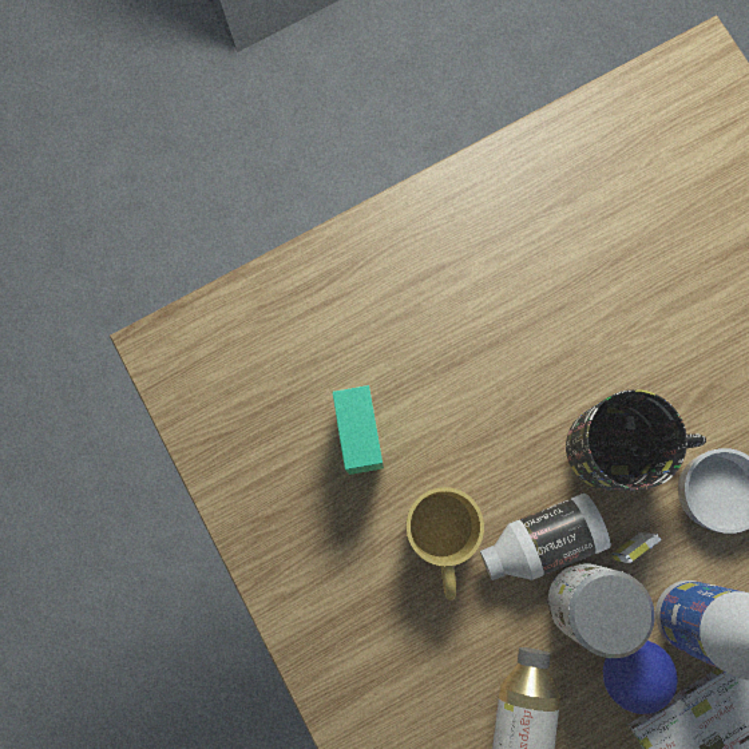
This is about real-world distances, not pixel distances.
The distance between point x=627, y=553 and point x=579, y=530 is 5.2 cm.
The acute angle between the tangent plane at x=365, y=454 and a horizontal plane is 0 deg.
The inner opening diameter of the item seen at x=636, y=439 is 8.7 cm.
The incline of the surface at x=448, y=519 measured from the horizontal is 0 deg.
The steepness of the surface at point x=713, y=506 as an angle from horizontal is 0 deg.
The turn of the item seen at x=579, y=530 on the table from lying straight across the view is 22 deg.
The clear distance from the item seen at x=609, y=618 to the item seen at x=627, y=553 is 1.4 cm.
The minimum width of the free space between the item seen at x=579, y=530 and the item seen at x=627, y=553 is 1.1 cm.
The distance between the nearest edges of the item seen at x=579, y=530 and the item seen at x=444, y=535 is 0.8 cm.
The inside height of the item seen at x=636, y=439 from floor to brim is 10.3 cm.
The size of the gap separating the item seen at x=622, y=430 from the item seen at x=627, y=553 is 4.5 cm.
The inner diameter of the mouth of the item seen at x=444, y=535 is 6.4 cm.
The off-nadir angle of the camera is 9 deg.
